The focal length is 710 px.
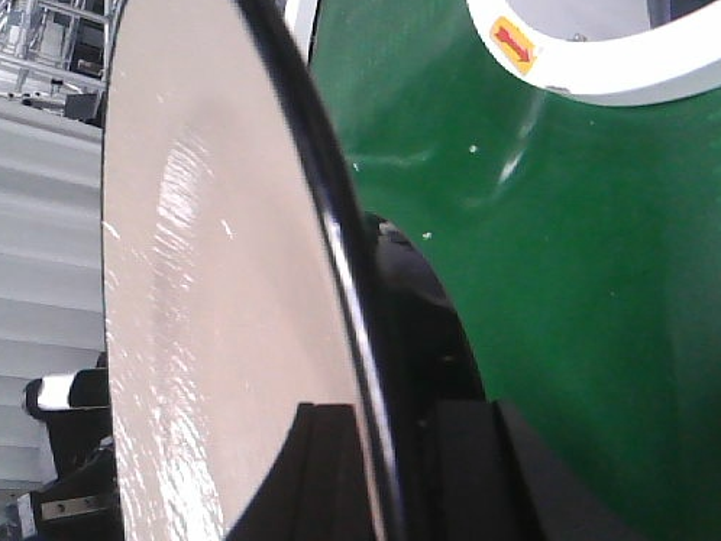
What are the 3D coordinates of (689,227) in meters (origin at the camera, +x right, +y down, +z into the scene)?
(0.188, -0.024, 0.401)

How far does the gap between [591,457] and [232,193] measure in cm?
33.5

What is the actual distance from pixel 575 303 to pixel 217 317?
0.320 meters

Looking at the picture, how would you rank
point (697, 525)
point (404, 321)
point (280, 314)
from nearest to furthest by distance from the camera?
point (404, 321) < point (280, 314) < point (697, 525)

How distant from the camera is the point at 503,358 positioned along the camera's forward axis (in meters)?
0.524

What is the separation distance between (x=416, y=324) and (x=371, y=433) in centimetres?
2.5

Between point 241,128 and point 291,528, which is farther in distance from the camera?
point 241,128

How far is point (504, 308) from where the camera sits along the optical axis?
530 mm

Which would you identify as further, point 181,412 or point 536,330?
point 536,330

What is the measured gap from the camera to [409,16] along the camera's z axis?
2.555ft

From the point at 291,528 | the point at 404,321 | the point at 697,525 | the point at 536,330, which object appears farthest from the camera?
the point at 536,330

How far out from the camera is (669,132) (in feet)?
1.384

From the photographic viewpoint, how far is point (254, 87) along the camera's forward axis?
14.4 centimetres

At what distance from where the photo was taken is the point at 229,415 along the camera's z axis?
0.213 meters

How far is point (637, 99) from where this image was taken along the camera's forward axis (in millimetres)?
433

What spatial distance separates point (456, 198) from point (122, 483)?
0.416m

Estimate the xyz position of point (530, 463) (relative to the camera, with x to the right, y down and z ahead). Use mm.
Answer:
(23, 26, 95)

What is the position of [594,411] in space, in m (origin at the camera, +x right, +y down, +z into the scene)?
(0.144, 0.087, 0.436)

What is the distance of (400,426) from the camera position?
3.77 inches

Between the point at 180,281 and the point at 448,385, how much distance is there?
12.3cm

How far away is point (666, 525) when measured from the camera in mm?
382

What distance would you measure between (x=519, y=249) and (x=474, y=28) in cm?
24.0

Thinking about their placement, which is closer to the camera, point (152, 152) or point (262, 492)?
point (262, 492)
